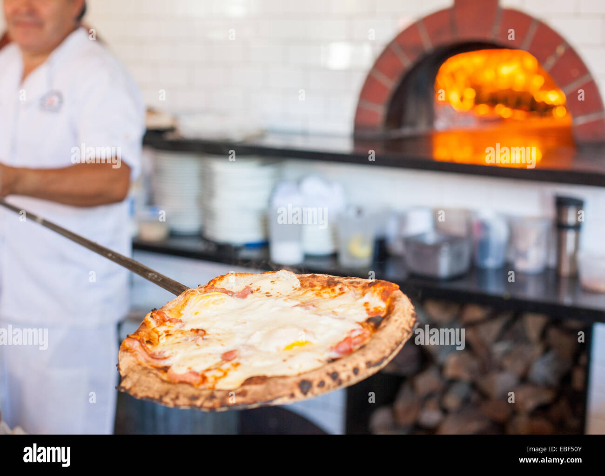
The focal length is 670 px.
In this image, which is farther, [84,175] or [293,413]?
[293,413]

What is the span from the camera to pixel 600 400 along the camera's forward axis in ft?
8.32

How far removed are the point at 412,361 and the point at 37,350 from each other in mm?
1451

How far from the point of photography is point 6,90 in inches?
87.0

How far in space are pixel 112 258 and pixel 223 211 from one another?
5.49 feet

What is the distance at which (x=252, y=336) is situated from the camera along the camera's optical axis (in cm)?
103

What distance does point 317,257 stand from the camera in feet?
8.96

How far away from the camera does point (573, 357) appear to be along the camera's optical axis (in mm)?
2473

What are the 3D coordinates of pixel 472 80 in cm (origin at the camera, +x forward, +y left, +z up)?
(319, -81, 75)

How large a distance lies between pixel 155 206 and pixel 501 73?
177 cm

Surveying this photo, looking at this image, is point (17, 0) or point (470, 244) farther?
point (470, 244)

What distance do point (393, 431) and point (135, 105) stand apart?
1685mm

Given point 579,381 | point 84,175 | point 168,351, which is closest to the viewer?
point 168,351

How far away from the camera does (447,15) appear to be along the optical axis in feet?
8.59

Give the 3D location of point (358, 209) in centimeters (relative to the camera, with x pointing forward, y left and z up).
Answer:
(273, -23, 12)

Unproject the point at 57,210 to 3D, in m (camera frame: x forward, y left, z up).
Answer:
(2.12, 0.78, 0.09)

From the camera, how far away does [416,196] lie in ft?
9.41

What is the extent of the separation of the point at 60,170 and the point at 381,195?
1453 millimetres

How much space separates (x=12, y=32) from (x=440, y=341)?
189cm

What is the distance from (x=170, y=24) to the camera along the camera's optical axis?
3.29m

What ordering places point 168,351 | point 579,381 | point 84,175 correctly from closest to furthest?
point 168,351
point 84,175
point 579,381

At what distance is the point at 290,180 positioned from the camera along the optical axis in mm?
3117
